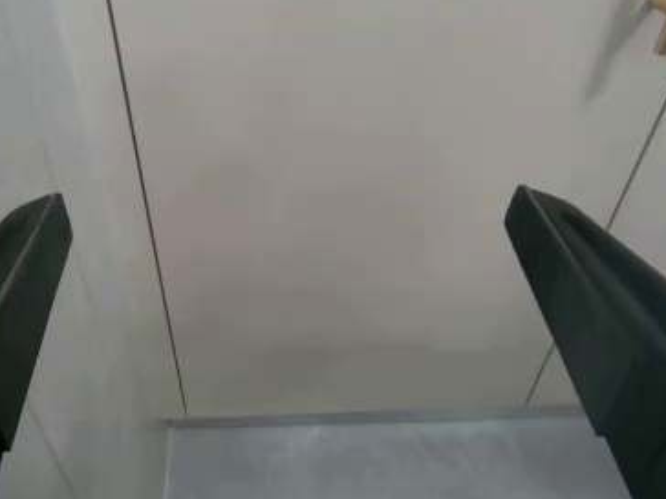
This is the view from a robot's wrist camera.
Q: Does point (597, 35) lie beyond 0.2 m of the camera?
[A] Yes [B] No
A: A
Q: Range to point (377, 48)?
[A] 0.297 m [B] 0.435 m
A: B
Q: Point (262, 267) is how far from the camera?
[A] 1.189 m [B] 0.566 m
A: B
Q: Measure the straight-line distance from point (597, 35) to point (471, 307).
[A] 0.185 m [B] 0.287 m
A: B
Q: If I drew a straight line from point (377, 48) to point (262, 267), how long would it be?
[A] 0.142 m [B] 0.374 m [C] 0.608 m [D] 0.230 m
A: D
